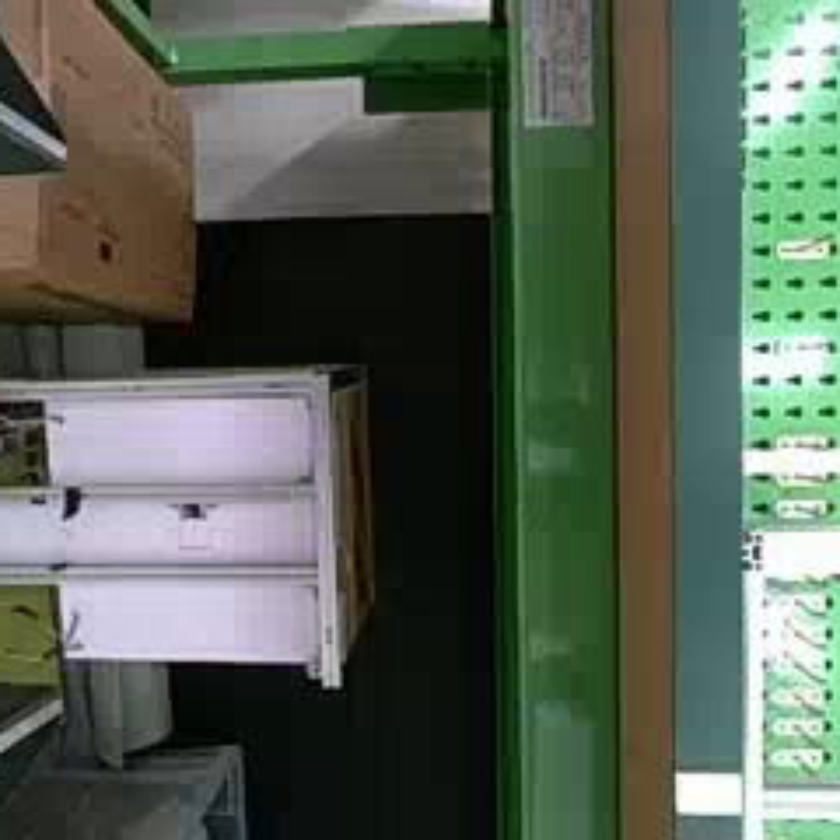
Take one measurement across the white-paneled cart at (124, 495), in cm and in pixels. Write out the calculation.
Actual size ≈ 33.0 cm
Edges: (121, 384), (129, 661)
Apparent size = √((129 - 121)² + (661 - 384)²) = 277 px
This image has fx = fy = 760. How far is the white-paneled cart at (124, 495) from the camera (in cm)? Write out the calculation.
Depth = focal length × actual size / apparent size = 760 × 33.0 / 277 = 90.5 cm
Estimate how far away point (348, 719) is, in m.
1.263
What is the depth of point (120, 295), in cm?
89.9
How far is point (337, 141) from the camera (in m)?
1.315
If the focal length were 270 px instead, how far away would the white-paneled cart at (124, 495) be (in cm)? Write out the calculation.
Depth = focal length × actual size / apparent size = 270 × 33.0 / 277 = 32.2 cm
